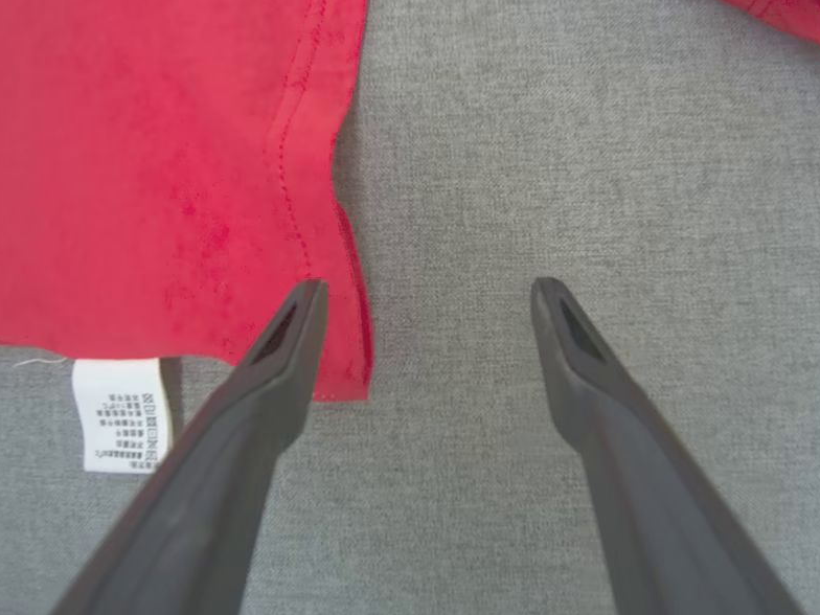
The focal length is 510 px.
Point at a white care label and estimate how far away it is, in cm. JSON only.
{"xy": [121, 413], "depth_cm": 13.4}
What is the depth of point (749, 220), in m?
0.135
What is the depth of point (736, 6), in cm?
14.5
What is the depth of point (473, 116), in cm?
14.3
